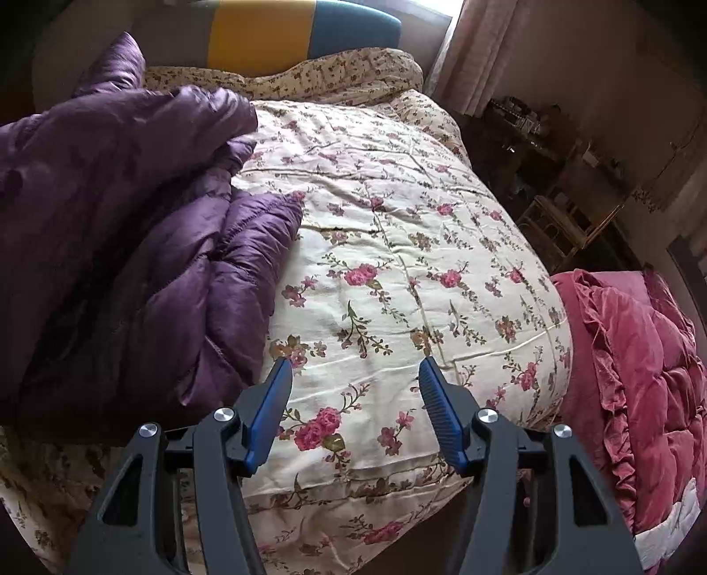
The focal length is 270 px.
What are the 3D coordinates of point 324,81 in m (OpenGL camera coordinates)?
(-0.110, 0.810, -0.781)

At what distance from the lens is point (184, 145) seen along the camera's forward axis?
0.119 m

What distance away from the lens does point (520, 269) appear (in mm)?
284

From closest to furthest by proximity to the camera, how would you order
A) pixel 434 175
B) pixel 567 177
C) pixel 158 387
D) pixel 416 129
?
1. pixel 158 387
2. pixel 434 175
3. pixel 416 129
4. pixel 567 177

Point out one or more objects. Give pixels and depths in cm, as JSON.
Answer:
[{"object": "floral bed", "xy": [398, 266], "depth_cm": 23.6}]

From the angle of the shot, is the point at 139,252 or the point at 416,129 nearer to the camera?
the point at 139,252

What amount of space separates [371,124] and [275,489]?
54.0 centimetres

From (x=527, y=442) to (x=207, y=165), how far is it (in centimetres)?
23.4

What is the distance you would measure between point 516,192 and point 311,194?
58.78 inches

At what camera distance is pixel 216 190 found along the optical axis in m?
0.151

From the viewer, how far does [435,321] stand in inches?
8.18

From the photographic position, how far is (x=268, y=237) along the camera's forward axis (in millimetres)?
162

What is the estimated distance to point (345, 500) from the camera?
138 mm

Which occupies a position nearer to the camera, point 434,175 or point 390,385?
point 390,385

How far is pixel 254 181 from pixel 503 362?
307 mm

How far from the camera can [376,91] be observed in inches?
31.53

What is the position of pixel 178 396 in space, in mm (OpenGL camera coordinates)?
(-72, -41, -89)

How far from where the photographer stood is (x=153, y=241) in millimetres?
109
